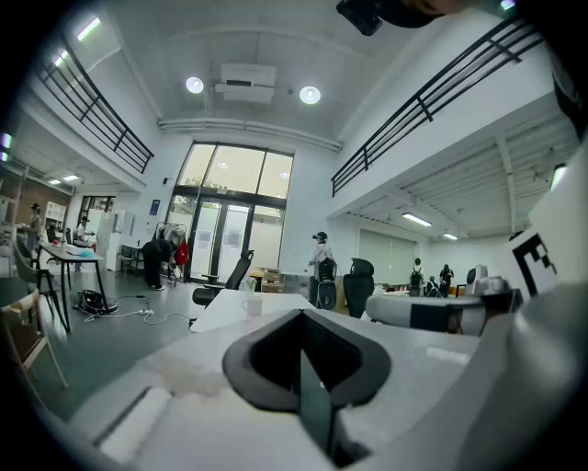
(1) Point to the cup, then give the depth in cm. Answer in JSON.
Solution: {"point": [253, 304], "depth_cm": 72}
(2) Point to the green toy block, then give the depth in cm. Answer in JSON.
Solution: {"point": null, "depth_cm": null}
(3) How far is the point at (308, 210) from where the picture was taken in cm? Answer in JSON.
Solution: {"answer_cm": 380}
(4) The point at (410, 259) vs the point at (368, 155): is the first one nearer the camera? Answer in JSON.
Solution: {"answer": false}
